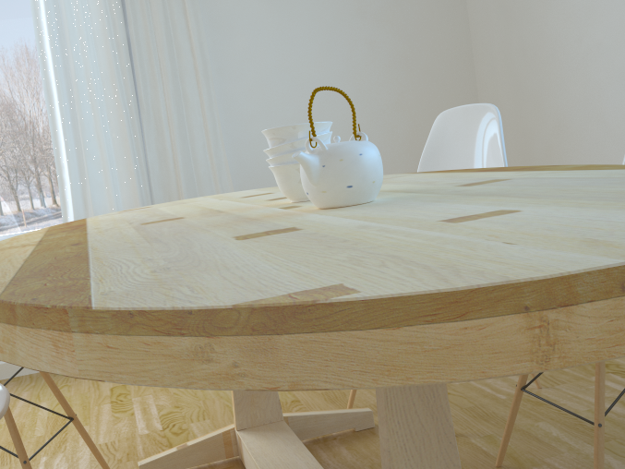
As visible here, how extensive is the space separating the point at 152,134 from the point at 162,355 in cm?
318

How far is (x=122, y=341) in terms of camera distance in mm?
691

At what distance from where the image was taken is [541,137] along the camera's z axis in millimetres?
3726

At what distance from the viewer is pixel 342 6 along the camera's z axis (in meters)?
4.01

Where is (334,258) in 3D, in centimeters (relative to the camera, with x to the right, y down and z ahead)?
(2, 2, 80)

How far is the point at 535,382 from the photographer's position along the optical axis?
2.53 m

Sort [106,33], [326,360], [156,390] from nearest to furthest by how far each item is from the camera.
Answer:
[326,360], [156,390], [106,33]

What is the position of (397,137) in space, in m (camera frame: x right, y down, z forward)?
(0.43, -0.49, 4.13)

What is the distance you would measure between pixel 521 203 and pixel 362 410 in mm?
1462

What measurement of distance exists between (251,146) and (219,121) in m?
0.21

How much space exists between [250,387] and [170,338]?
81 millimetres

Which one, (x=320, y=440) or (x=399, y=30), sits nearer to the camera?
(x=320, y=440)

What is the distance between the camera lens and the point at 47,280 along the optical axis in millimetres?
960

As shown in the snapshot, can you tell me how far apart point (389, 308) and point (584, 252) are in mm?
170

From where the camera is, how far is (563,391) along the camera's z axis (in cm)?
247

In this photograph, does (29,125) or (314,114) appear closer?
(29,125)

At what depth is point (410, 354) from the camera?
579 mm

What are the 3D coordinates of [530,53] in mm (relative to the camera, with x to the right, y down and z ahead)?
(990, -824, 3696)

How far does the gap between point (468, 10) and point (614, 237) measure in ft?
12.2

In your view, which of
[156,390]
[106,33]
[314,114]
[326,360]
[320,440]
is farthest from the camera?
[314,114]

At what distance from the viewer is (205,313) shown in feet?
2.08

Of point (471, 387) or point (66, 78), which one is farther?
point (66, 78)

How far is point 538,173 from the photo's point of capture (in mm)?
1554
